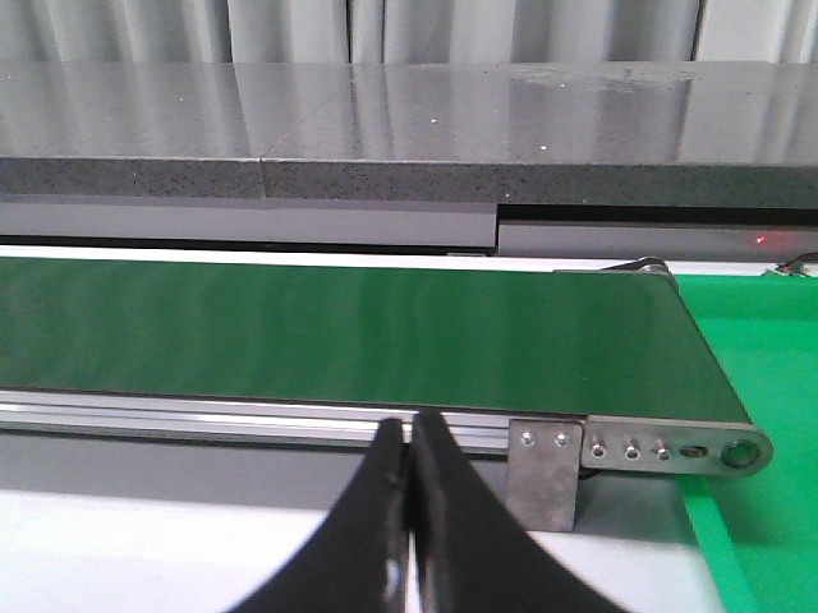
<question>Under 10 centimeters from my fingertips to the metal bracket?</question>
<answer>no</answer>
